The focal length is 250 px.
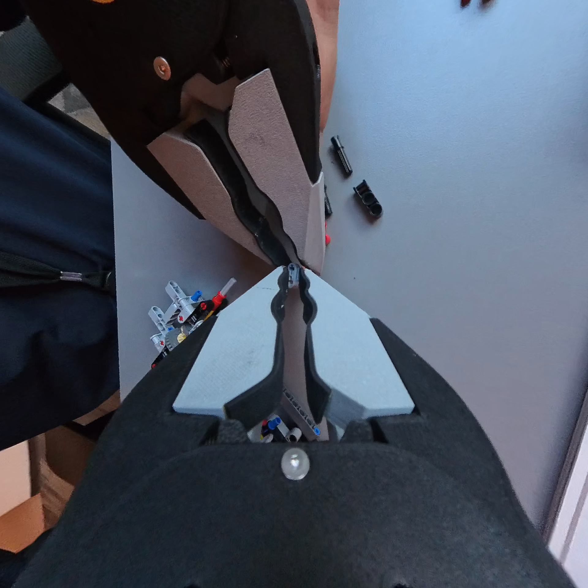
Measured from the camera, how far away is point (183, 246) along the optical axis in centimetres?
21.6

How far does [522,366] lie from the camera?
0.128 meters

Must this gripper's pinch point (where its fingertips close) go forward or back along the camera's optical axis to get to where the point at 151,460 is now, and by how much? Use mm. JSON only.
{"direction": "back", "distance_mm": 99}

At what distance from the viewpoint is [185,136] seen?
4.08 inches

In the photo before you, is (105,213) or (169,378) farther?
(105,213)

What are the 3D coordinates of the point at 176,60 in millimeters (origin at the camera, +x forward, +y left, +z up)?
(80, 38, 76)

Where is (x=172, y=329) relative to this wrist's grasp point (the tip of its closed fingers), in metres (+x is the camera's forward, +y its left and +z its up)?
(0.056, 0.103, -0.044)

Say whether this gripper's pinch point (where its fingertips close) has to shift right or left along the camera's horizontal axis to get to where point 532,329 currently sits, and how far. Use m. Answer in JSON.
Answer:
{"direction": "right", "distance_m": 0.121}

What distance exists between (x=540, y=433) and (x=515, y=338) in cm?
5.1

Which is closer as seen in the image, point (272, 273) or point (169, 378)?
point (169, 378)

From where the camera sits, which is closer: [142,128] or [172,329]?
[142,128]

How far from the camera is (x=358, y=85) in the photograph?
0.145 metres

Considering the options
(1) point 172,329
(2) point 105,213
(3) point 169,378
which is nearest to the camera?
(3) point 169,378

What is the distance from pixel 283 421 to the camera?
194mm

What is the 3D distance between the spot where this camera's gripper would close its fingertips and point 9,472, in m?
3.238

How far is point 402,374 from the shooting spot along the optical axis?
0.074 meters

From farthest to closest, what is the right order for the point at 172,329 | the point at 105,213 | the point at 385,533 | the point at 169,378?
the point at 105,213 → the point at 172,329 → the point at 169,378 → the point at 385,533

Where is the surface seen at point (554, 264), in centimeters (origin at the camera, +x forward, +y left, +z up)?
(11.9, -12.5, 1.4)

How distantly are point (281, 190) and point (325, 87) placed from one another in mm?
55

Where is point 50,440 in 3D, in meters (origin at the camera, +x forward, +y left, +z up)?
(0.426, 0.421, -0.253)

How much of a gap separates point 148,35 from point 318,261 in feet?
0.362

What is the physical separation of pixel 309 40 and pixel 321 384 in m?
0.102

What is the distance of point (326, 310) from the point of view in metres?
0.100

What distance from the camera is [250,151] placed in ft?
0.327

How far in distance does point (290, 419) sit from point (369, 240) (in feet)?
0.476

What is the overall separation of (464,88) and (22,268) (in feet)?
1.114

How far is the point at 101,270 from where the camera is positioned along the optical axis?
254 mm
